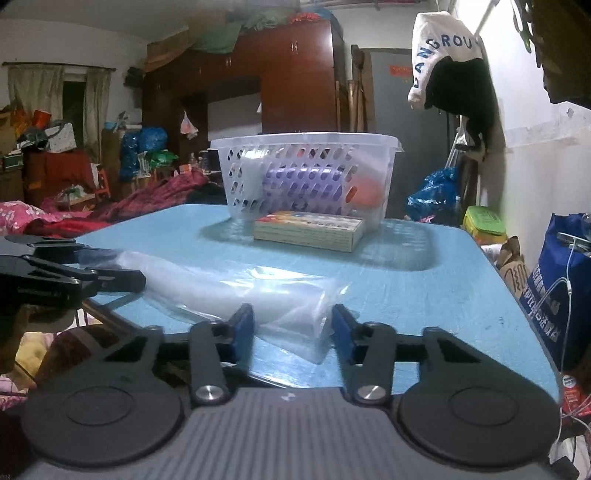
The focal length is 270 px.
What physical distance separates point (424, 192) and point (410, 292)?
1557 millimetres

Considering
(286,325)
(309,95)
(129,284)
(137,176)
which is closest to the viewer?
(286,325)

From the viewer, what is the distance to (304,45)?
2.177m

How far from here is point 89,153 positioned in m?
2.875

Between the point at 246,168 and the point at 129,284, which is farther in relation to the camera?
the point at 246,168

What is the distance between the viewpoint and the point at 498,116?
93.8 centimetres

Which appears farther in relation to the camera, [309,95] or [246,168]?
[309,95]

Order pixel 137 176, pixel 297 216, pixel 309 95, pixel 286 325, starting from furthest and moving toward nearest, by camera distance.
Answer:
pixel 137 176
pixel 309 95
pixel 297 216
pixel 286 325

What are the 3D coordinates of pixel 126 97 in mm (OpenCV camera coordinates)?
(-2530, -2257, 3156)

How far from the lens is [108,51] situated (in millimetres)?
2578

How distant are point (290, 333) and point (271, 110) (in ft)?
9.139

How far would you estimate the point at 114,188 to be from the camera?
3.114 meters

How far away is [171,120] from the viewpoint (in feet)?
9.822

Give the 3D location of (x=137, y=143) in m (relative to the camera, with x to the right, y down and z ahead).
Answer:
(-1.953, -1.293, 2.870)

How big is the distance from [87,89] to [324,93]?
3.263 m

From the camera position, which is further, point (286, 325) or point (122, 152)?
point (122, 152)

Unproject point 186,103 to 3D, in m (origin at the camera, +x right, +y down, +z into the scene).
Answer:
(-1.361, -1.828, 2.985)

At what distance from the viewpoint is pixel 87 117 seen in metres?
2.701

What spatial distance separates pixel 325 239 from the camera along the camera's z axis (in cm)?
29.9

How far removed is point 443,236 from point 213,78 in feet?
10.376

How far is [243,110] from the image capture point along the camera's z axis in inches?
122.74

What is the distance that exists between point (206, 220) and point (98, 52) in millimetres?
4329

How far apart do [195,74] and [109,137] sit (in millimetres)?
1494
